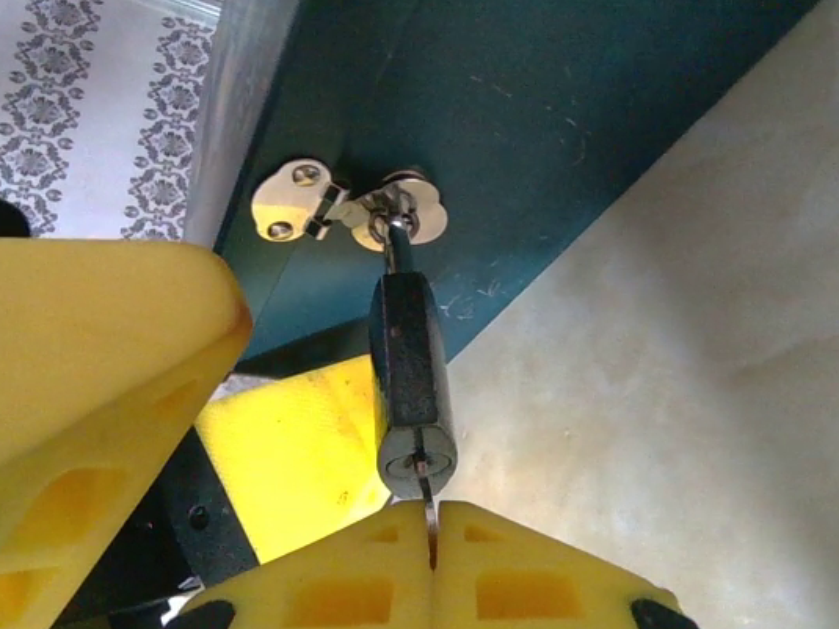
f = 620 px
1. Which way, up or down in its own camera frame, should the end effector shift to point directly at the padlock at (414, 389)?
up
2. Can you tell how far the padlock at (414, 389) is from the camera in cm? Just the number.
9
3. Checking: how far is the key at (430, 534) from my camera right now in cm? Just the number.
8
